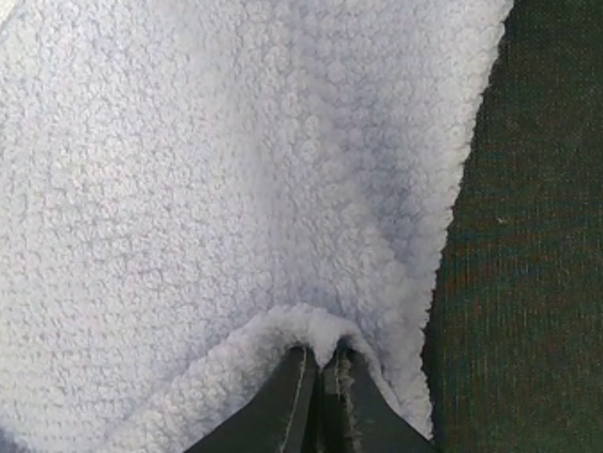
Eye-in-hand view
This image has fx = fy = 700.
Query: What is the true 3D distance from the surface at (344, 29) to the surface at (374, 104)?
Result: The Euclidean distance from the surface at (344, 29) to the surface at (374, 104) measures 17 millimetres.
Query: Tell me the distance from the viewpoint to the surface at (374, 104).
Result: The distance from the camera to the surface at (374, 104) is 152 millimetres.
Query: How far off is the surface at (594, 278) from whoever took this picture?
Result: The surface at (594, 278) sits 149 millimetres from the camera.
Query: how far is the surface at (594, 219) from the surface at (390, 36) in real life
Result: distance from the surface at (390, 36) to the surface at (594, 219) is roughly 58 millimetres
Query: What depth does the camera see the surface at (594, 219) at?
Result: The camera is separated from the surface at (594, 219) by 147 millimetres.
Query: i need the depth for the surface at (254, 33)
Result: In this image, the depth of the surface at (254, 33) is roughly 152 millimetres.
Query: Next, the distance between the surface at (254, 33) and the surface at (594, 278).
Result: The real-world distance between the surface at (254, 33) and the surface at (594, 278) is approximately 90 millimetres.
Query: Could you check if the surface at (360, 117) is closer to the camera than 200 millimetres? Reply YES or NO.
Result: YES.
